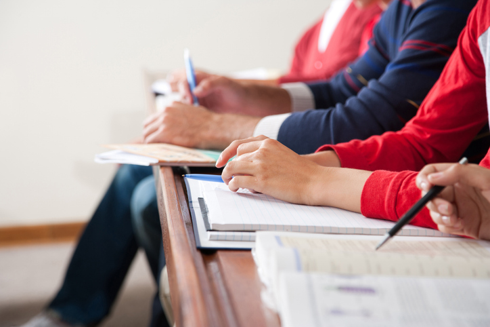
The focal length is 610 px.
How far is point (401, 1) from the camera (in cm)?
112.0
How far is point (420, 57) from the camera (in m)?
0.948
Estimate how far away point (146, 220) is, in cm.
120.4
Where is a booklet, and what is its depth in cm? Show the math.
Pixel: (158, 155)
Opposite edges: (96, 155), (218, 157)
Size in the image = √((218 − 96)² + (157 − 155)²) = 122 px
Physical size ≈ 17.4 cm
Distance from the camera = focal length × physical size / size in the image = 610 × 17.4 / 122 = 87.0 cm
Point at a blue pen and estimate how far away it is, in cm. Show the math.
Pixel: (190, 75)
Opposite edges: (185, 48), (195, 105)
Size in the image = √((195 − 185)² + (105 − 48)²) = 58 px
Physical size ≈ 11.4 cm
Distance from the camera = focal length × physical size / size in the image = 610 × 11.4 / 58 = 119.9 cm
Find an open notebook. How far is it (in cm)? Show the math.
Pixel: (275, 217)
Opposite edges: (191, 207), (447, 235)
Size in the image = √((447 − 191)² + (235 − 207)²) = 258 px
Physical size ≈ 27.7 cm
Distance from the camera = focal length × physical size / size in the image = 610 × 27.7 / 258 = 65.5 cm
